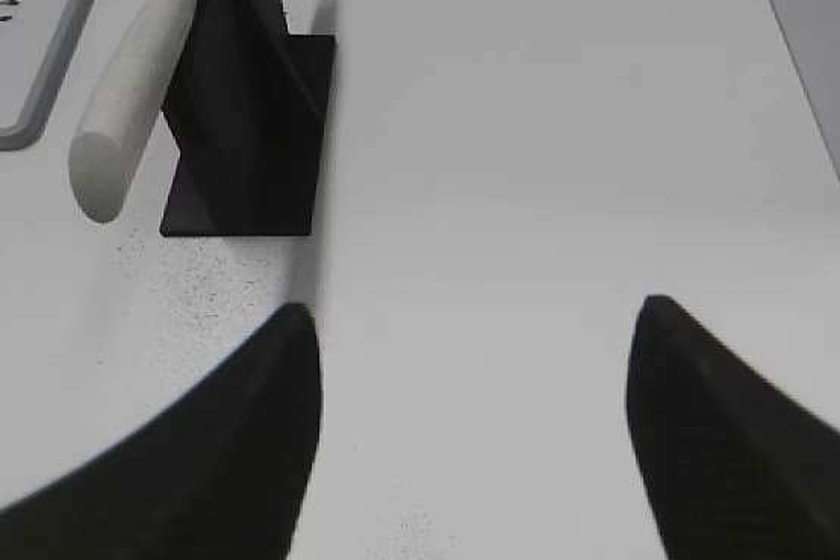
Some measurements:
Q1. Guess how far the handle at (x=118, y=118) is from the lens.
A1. 253 millimetres.

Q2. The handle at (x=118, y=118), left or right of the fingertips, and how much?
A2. Left: 120 millimetres.

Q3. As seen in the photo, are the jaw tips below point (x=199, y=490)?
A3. No.

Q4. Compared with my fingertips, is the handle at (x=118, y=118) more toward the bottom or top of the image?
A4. Top.

